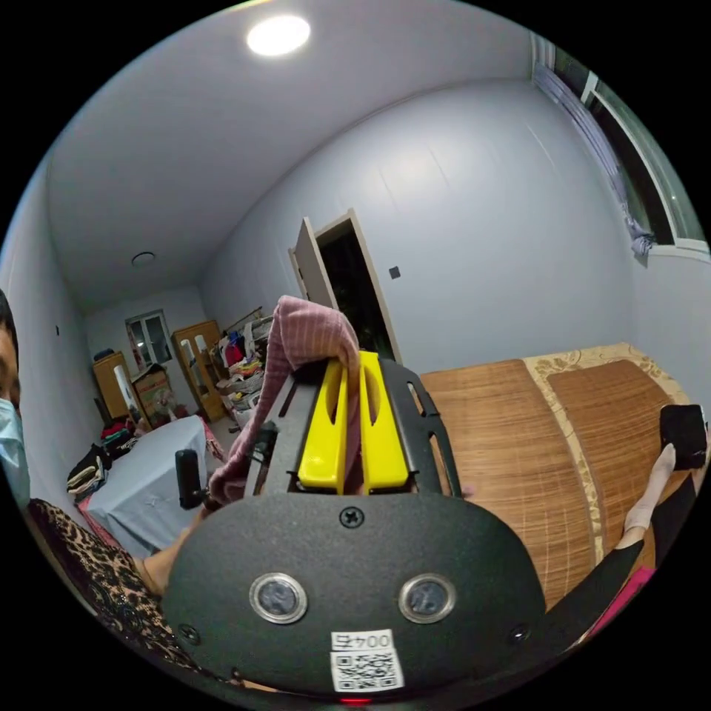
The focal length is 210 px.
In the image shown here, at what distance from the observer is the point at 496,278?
1598 mm

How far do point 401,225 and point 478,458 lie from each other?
2.135 m

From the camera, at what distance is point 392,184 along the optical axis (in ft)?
5.581

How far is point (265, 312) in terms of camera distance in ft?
10.735

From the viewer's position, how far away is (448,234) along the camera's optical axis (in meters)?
1.668

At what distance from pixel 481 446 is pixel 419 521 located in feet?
2.679

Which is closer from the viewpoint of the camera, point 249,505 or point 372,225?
point 249,505

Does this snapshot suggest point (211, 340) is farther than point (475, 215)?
Yes

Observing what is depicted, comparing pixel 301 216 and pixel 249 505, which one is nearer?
pixel 249 505

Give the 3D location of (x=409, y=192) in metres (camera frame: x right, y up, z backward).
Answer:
(0.541, 1.705, -1.663)

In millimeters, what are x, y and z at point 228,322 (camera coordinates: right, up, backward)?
(-2802, 811, -3986)

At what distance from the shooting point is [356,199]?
194.7 cm

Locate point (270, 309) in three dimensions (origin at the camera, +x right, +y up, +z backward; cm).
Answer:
(-139.8, 82.2, -314.9)

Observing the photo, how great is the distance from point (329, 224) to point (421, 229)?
45.33 inches

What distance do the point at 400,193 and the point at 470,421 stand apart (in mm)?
2186

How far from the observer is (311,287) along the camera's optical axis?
259.1cm

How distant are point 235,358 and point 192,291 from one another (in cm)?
335.4

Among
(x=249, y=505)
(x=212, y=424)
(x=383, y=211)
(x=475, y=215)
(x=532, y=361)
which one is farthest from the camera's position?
(x=212, y=424)

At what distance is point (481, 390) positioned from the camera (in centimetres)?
100.3

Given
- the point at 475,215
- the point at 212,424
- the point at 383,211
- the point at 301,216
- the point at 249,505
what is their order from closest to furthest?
the point at 249,505 → the point at 475,215 → the point at 383,211 → the point at 301,216 → the point at 212,424

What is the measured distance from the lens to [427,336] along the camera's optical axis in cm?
216.8

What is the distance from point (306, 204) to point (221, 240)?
7.593 ft

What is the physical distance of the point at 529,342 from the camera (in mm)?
1620
